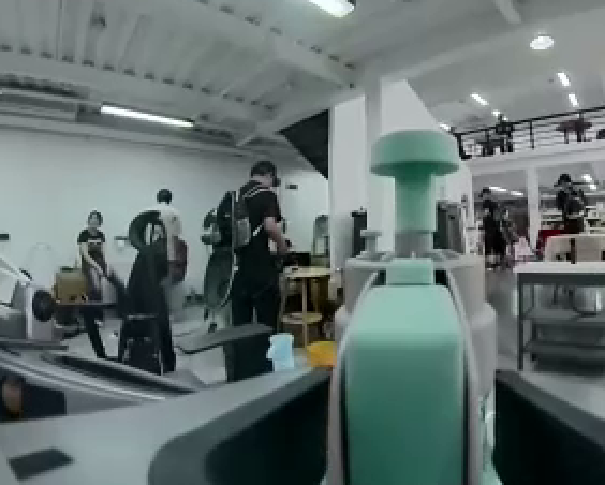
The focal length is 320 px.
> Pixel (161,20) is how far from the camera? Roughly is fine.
around 99 in
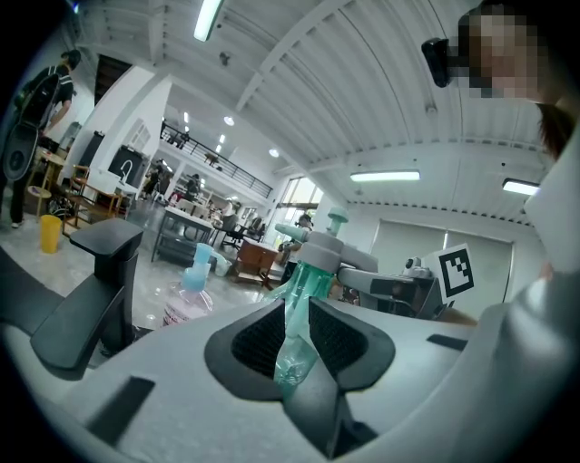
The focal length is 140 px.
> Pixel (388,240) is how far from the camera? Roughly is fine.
around 121 in
